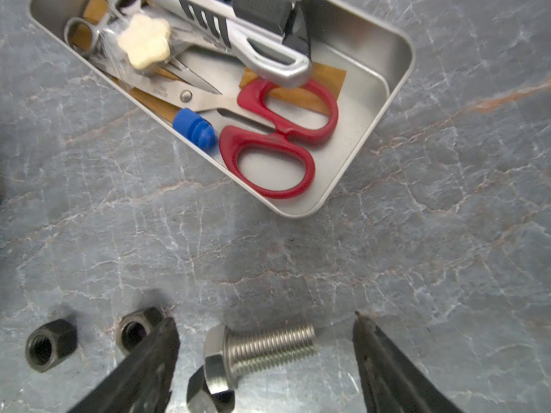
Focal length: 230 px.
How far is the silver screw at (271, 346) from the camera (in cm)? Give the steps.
Actual size ≈ 5.0 cm
Endpoints: (204, 362), (315, 337)
Size in the image = √((315 - 204)² + (362 - 337)²) = 114 px
Depth = focal length × actual size / size in the image = 230 × 5.0 / 114 = 10.1 cm
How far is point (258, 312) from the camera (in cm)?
12.2
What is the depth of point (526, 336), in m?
0.102
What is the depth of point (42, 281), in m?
0.145
